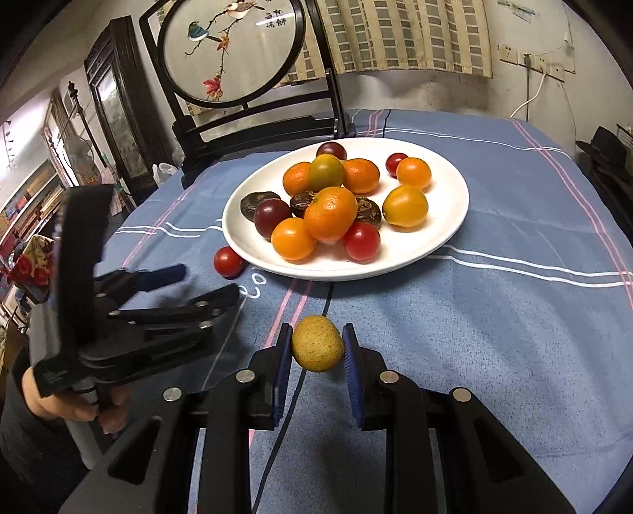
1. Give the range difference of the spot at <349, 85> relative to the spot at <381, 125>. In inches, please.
About 15.7 inches.
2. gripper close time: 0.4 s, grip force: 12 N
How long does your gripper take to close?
0.4 s
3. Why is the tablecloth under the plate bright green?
The tablecloth is blue, not bright green.
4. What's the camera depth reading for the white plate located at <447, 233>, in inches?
Somewhere near 6.2 inches.
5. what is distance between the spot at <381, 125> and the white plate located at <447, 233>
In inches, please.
Somewhere around 14.8 inches.
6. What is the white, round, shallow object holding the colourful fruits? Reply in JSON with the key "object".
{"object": "plate"}
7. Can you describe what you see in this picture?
Black gripper jaws hold a small yellowish-brown round item above a table with a blue striped cloth, where a white plate of assorted small fruits sits in front of a round framed bird picture, and a hand holds another black device at the left.
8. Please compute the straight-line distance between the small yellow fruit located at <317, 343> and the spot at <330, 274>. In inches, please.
Looks like 2.4 inches.
